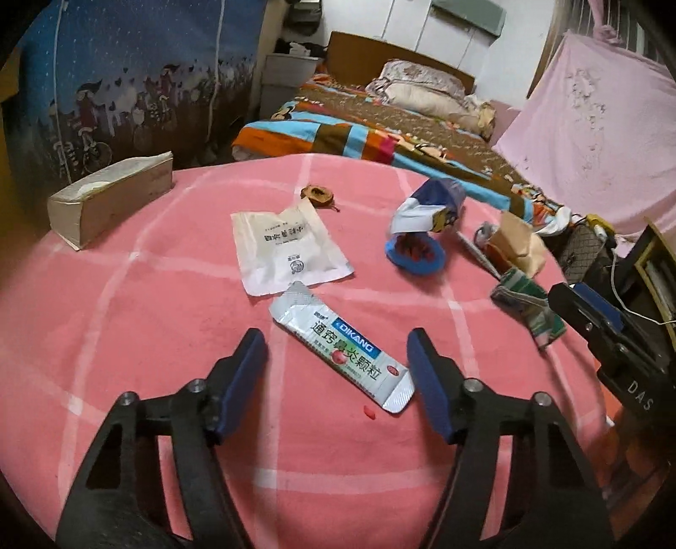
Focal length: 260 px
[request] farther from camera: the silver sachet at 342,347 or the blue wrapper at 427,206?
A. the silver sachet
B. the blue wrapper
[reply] B
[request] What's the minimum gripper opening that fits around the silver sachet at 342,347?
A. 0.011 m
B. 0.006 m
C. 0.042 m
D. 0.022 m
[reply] D
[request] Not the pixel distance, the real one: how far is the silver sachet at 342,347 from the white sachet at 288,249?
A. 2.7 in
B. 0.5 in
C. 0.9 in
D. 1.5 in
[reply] A
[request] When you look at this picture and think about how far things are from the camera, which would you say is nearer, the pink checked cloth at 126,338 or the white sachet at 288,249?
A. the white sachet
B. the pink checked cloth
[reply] B
